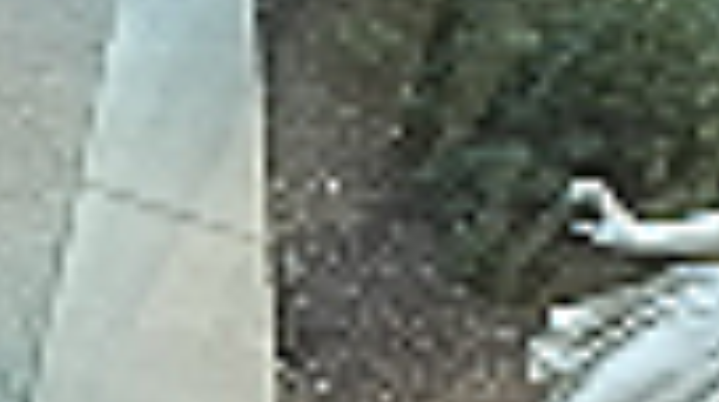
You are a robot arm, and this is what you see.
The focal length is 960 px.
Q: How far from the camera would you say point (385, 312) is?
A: 2.063 metres
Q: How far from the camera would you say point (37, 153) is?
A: 1.705 metres
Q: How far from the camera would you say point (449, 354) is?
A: 2.097 metres
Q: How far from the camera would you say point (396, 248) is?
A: 2.172 metres
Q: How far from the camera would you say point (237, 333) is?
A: 1.782 metres
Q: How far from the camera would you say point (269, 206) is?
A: 2.083 metres
